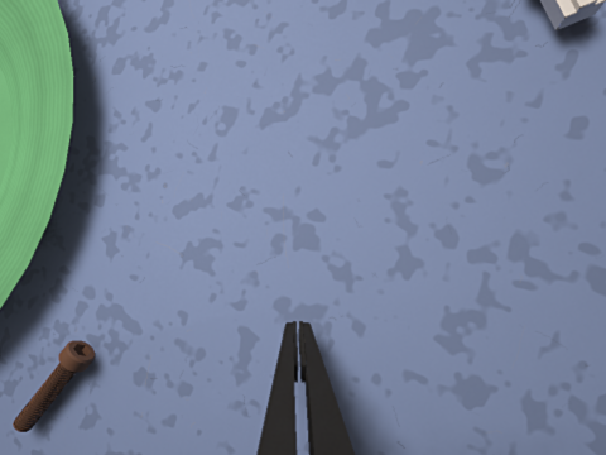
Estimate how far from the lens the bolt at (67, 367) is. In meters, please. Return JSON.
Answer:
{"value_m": 0.139}
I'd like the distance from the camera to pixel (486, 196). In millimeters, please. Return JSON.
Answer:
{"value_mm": 122}
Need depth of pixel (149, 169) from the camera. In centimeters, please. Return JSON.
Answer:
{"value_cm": 15.5}
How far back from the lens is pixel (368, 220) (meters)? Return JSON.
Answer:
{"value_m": 0.130}
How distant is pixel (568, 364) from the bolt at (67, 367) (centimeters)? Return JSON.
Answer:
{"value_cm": 17.6}
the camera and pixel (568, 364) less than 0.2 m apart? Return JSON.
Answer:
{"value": true}
